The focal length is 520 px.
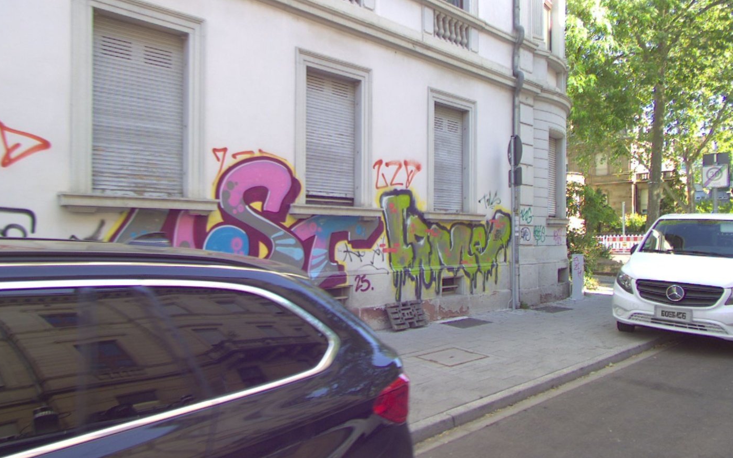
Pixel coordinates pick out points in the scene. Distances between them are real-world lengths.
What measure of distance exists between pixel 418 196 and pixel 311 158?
220 cm

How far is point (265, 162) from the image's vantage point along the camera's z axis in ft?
21.3

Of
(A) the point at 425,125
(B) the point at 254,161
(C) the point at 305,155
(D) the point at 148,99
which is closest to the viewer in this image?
(D) the point at 148,99

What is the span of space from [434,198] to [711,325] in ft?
13.7

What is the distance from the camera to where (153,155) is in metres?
5.60

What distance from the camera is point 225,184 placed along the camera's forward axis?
20.0 feet

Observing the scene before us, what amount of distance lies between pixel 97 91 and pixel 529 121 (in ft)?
27.8

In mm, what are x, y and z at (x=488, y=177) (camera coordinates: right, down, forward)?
(2261, -931, 10084)

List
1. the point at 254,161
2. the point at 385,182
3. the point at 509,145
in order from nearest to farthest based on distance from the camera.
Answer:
the point at 254,161, the point at 385,182, the point at 509,145

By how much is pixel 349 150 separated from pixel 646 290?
182 inches

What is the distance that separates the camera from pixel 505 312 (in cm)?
962

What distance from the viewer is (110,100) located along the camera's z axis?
527cm

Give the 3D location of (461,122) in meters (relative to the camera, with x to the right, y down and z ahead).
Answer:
(1.71, -1.86, 9.71)

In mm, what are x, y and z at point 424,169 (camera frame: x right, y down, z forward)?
(938, -938, 8725)

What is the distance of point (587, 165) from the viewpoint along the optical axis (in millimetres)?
46927

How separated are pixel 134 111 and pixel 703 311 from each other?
24.6 feet

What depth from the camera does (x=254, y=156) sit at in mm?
6373

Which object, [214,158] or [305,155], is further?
[305,155]

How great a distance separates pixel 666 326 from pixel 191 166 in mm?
6862

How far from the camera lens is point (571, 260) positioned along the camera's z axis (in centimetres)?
1236

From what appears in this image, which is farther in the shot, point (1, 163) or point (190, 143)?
point (190, 143)

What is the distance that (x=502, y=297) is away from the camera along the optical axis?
33.7ft

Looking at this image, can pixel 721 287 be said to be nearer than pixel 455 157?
Yes
